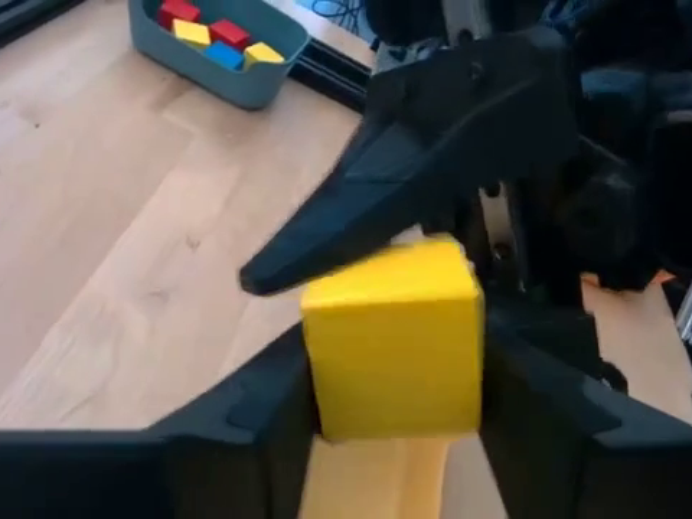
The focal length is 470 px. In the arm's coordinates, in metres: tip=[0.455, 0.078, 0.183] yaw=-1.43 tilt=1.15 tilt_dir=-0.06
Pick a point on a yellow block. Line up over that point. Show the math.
Yellow block: at (394, 309)
Spot straight below the gripper: (391, 346)
Gap right in the picture ≈ -0.015 m
Gap up in the picture ≈ -0.014 m, ignoring height (the point only appears above the landing spot because of the viewpoint)
Picture right, in the arm's axes = (cos(yaw), sin(yaw)) = (cos(-1.43), sin(-1.43)) = (0.140, -0.990)
Picture up, in the arm's axes = (-sin(yaw), cos(yaw)) = (0.990, 0.140)
Move = gap right × picture right + gap up × picture up = -0.015 × (0.140, -0.990) + (-0.014) × (0.990, 0.140) = (-0.016, 0.013) m
New position = tip + move = (0.455, 0.078) + (-0.016, 0.013) = (0.439, 0.091) m
Length of the move = √((-0.016)² + 0.013²) = 0.021 m
Lined up before moving (within 0.02 m)? 0.021 ≥ 0.02, so no
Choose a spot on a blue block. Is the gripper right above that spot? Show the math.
Blue block: at (221, 52)
Spot straight below the gripper: (391, 346)
Gap right in the picture ≈ -0.086 m
Gap up in the picture ≈ 0.375 m
Picture right, in the arm's axes = (cos(yaw), sin(yaw)) = (cos(-1.43), sin(-1.43)) = (0.140, -0.990)
Picture up, in the arm's axes = (-sin(yaw), cos(yaw)) = (0.990, 0.140)
Move = gap right × picture right + gap up × picture up = -0.086 × (0.140, -0.990) + 0.375 × (0.990, 0.140) = (0.359, 0.138) m
New position = tip + move = (0.455, 0.078) + (0.359, 0.138) = (0.814, 0.216) m
Length of the move = √(0.359² + 0.138²) = 0.385 m
Lined up (within 0.02 m)? 0.385 ≥ 0.02, so no
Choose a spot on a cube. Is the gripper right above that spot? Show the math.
Cube: at (255, 55)
Spot straight below the gripper: (391, 346)
Gap right in the picture ≈ -0.056 m
Gap up in the picture ≈ 0.383 m
Picture right, in the arm's axes = (cos(yaw), sin(yaw)) = (cos(-1.43), sin(-1.43)) = (0.140, -0.990)
Picture up, in the arm's axes = (-sin(yaw), cos(yaw)) = (0.990, 0.140)
Move = gap right × picture right + gap up × picture up = -0.056 × (0.140, -0.990) + 0.383 × (0.990, 0.140) = (0.371, 0.109) m
New position = tip + move = (0.455, 0.078) + (0.371, 0.109) = (0.826, 0.187) m
Length of the move = √(0.371² + 0.109²) = 0.387 m
Lined up (within 0.02 m)? 0.387 ≥ 0.02, so no
